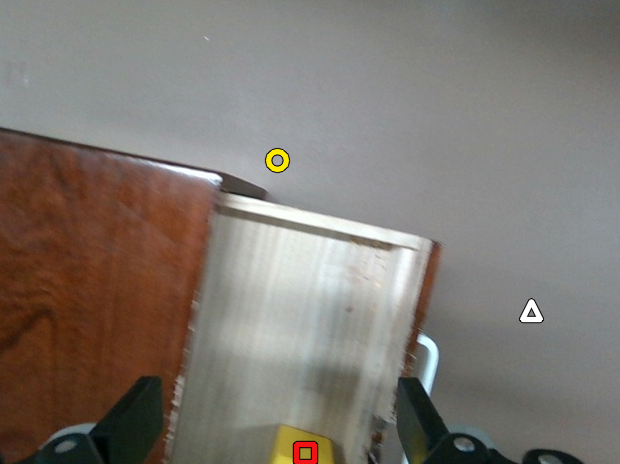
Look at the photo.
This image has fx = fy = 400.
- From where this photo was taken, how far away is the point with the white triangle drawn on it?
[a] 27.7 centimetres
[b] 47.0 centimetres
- b
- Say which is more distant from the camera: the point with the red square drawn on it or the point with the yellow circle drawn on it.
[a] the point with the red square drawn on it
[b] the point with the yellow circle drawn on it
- b
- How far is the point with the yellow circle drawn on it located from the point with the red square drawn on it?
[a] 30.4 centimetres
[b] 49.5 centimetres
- a
